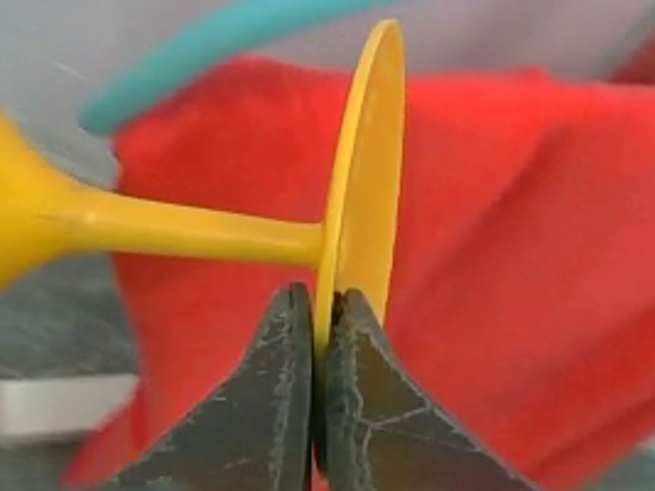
**Question:** Camera distance of the spot at x=462, y=340 (inches)? Roughly is fine.
**Answer:** approximately 12 inches

**Question:** The spot at x=57, y=364 is how far from the camera (inches)? Roughly is fine.
**Answer:** approximately 21 inches

**Question:** Which is farther from the spot the photo was taken from, the spot at x=268, y=489 or the spot at x=359, y=6?
**Answer:** the spot at x=359, y=6

**Question:** Which is nearer to us in this shot, the spot at x=278, y=119 or the spot at x=609, y=283?
**Answer:** the spot at x=278, y=119

**Question:** Depth to the spot at x=344, y=13, please. Give it in inches. Roughly is fine.
**Answer:** approximately 8 inches

**Question:** So how far is the spot at x=268, y=489 from the spot at x=359, y=6 (inches)? Roughly is fine.
**Answer:** approximately 5 inches

**Question:** The spot at x=344, y=13 is how far from the spot at x=609, y=283 (inches)? Roughly is fine.
**Answer:** approximately 6 inches

